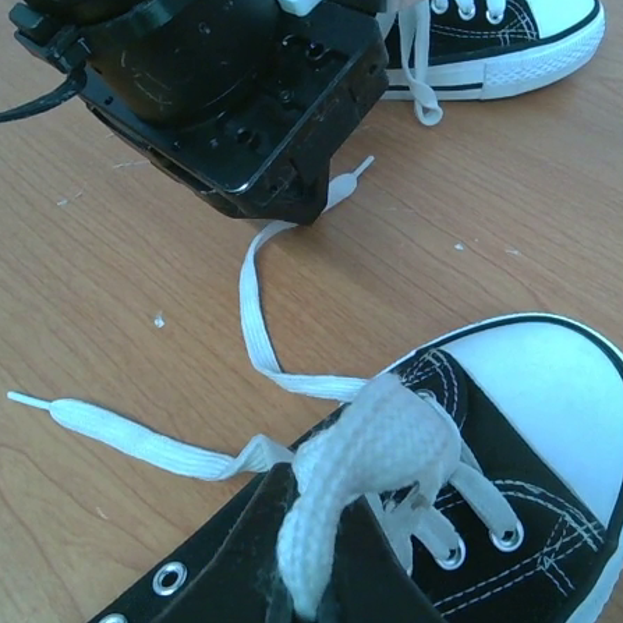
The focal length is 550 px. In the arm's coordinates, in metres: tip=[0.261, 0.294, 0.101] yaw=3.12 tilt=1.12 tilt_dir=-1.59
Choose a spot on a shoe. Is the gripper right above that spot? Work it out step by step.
Shoe: at (491, 41)
Spot straight below the gripper: (313, 494)
Gap right in the image: about 0.094 m
Gap up in the image: about 0.262 m
Image right, in the arm's axes = (cos(yaw), sin(yaw)) = (cos(3.12), sin(3.12)) = (-1.000, 0.022)
Image up, in the arm's axes = (-sin(yaw), cos(yaw)) = (-0.022, -1.000)
Move = gap right * image right + gap up * image up = 0.094 * (-1.000, 0.022) + 0.262 * (-0.022, -1.000) = (-0.100, -0.260) m
New position = tip + move = (0.261, 0.294) + (-0.100, -0.260) = (0.161, 0.034) m
Length of the move = sqrt((-0.100)^2 + (-0.260)^2) = 0.279 m
Lined up (within 0.02 m)? 0.279 >= 0.02, so no
